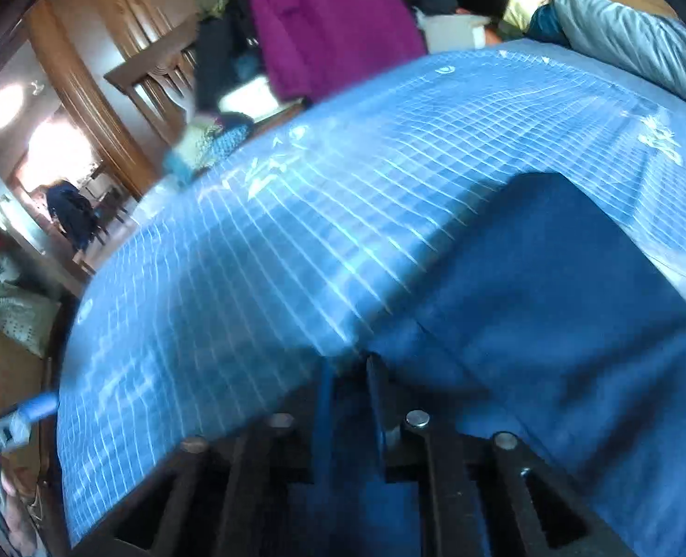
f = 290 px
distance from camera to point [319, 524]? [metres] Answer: 0.077 metres
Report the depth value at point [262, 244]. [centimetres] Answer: 16.9 centimetres
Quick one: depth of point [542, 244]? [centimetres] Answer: 10.8 centimetres
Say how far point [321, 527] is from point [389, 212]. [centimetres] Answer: 15.0 centimetres
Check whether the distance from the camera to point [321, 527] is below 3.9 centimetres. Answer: no
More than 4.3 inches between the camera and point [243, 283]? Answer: yes
